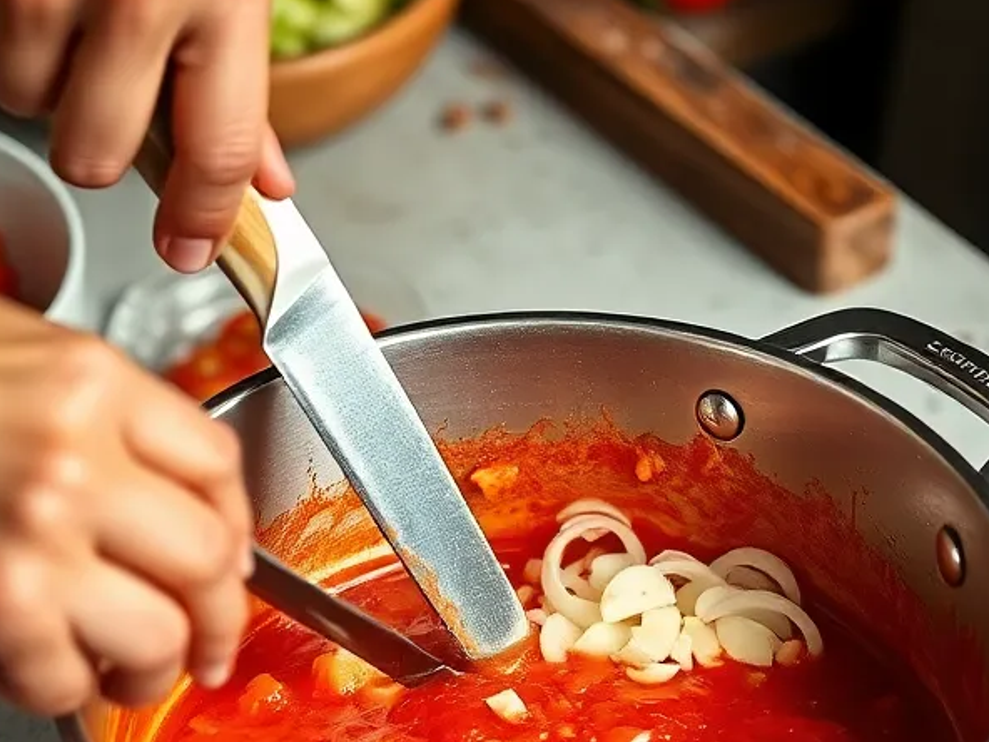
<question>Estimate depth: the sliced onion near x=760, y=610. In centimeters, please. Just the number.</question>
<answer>96.0</answer>
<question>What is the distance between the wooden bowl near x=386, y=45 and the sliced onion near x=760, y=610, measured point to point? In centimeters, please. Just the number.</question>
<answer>34.9</answer>
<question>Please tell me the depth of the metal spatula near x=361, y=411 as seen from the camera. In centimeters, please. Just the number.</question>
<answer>89.5</answer>
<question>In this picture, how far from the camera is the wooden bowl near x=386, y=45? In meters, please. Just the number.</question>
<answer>1.212</answer>
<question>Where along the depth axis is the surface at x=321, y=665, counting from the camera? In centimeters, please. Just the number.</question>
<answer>94.5</answer>
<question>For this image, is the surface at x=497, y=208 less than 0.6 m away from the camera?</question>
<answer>No</answer>
